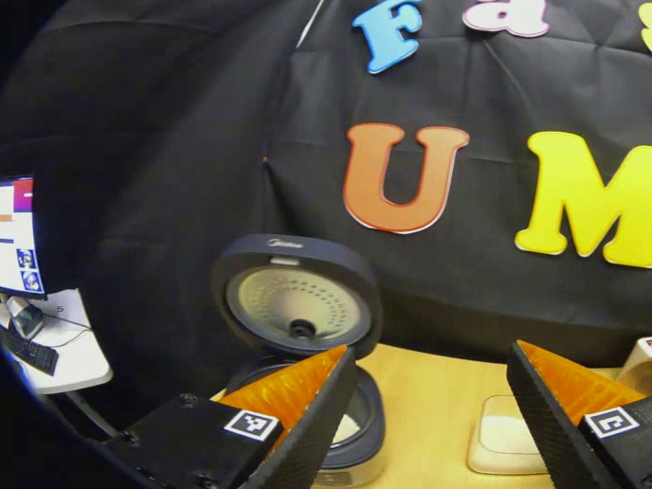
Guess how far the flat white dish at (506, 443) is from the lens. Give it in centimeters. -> 30.9 cm
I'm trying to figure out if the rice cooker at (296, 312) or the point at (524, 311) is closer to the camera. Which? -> the rice cooker at (296, 312)
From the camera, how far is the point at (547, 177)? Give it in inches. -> 17.4 in
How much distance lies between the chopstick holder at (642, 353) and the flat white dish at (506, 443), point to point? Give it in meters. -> 0.357 m
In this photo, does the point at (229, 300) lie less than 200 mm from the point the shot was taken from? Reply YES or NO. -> NO
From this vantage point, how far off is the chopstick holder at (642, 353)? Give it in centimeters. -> 30.4 cm
